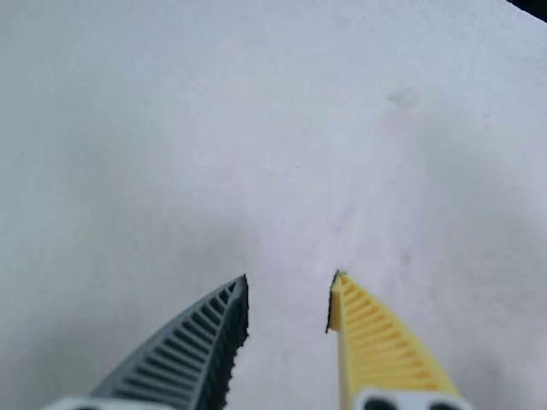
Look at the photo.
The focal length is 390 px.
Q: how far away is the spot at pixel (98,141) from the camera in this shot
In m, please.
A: Roughly 0.232 m.
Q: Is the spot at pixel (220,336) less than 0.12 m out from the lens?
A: Yep.
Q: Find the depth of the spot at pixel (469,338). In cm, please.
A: Roughly 20.5 cm.
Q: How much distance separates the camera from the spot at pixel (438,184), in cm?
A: Roughly 25.1 cm.
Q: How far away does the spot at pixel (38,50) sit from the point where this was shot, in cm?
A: Roughly 25.9 cm.
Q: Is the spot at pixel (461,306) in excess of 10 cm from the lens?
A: Yep.
